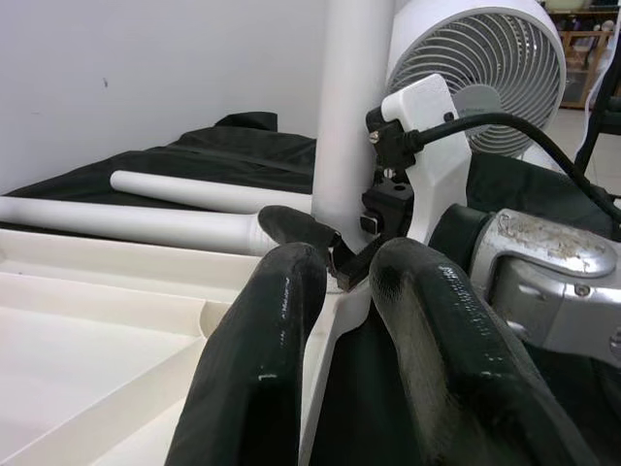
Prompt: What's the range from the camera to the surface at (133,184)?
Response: About 43.8 cm

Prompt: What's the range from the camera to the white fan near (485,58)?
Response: About 44.4 cm

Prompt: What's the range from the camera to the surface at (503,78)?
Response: About 45.3 cm

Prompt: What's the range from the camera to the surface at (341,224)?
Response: About 23.0 cm

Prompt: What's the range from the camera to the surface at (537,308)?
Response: About 18.2 cm

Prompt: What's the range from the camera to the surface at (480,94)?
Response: About 47.5 cm

